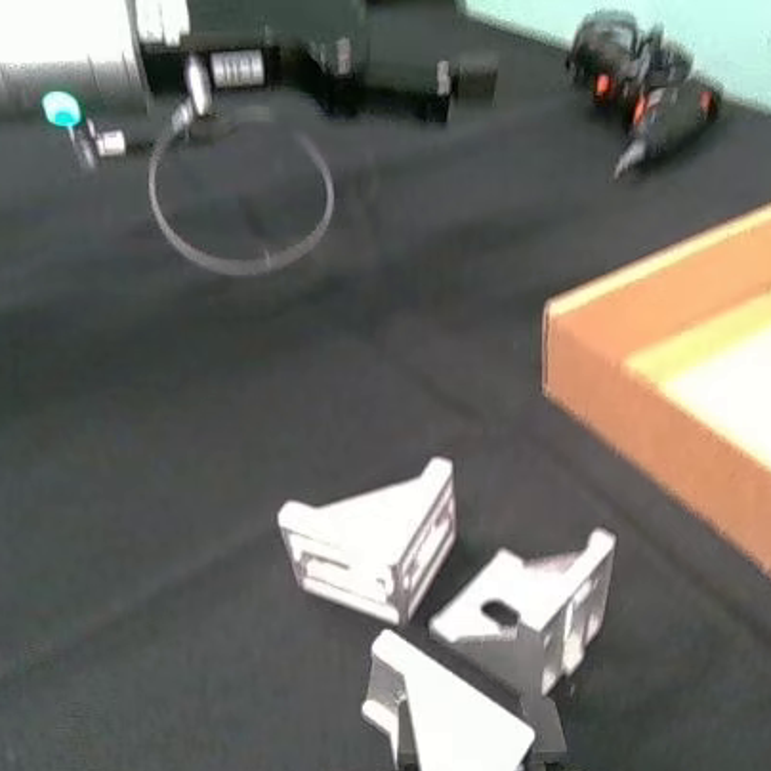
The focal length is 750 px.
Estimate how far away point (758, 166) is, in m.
0.442
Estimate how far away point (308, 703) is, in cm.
21.7
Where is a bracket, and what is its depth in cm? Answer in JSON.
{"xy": [369, 552], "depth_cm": 21.1}
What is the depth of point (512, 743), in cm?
14.2
